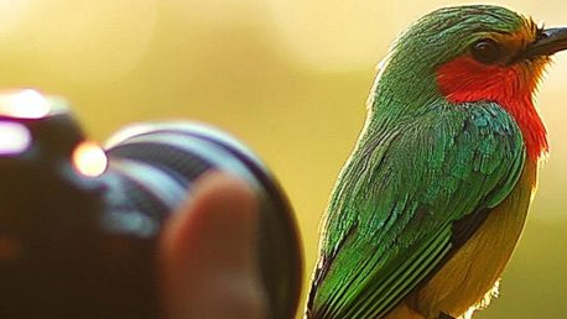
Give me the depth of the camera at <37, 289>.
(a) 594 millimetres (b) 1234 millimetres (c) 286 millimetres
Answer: (a) 594 millimetres
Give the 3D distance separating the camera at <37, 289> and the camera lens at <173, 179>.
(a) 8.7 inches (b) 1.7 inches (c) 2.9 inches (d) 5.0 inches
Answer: (c) 2.9 inches
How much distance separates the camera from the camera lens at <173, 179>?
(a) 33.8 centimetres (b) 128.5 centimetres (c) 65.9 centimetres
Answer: (c) 65.9 centimetres
